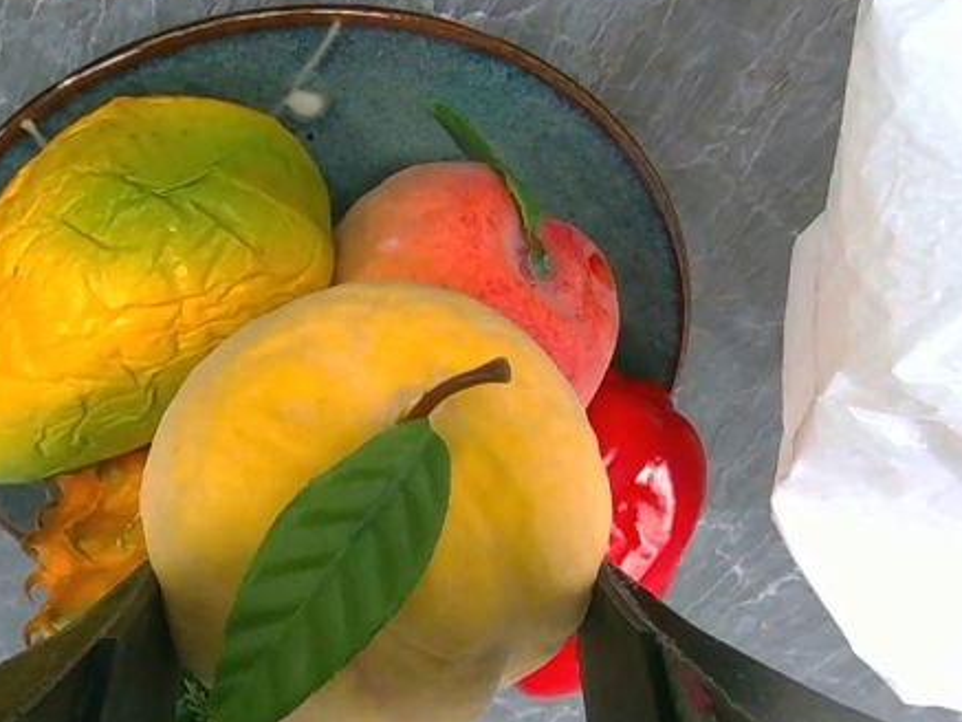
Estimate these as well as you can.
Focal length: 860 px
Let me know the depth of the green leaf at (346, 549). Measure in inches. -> 4.2
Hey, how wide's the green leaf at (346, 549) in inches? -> 0.7
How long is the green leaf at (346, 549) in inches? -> 1.8
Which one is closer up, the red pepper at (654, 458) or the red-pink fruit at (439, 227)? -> red-pink fruit
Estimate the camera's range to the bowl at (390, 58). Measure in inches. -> 7.2
